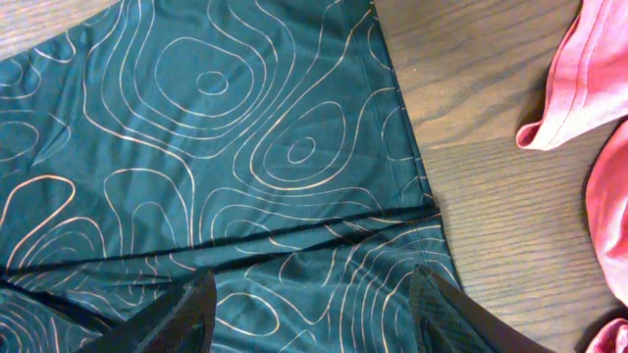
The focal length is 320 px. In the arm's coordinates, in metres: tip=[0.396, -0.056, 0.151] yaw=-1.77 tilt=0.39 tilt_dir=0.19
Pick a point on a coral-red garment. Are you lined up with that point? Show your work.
Coral-red garment: pixel (587, 78)
Going straight down, the gripper lands at: (344, 205)
Gap right in the image: about 0.157 m
Gap up in the image: about 0.089 m
Image right, in the arm's axes = (cos(yaw), sin(yaw)) = (cos(-1.77), sin(-1.77)) = (-0.198, -0.980)
Image up, in the arm's axes = (-sin(yaw), cos(yaw)) = (0.980, -0.198)
Move = gap right * image right + gap up * image up = 0.157 * (-0.198, -0.980) + 0.089 * (0.980, -0.198) = (0.056, -0.171) m
Goal = tip + move = (0.396, -0.056) + (0.056, -0.171) = (0.452, -0.227) m
Distance to move = sqrt(0.056^2 + (-0.171)^2) = 0.180 m
Lined up (within 0.02 m)? 0.180 >= 0.02, so no
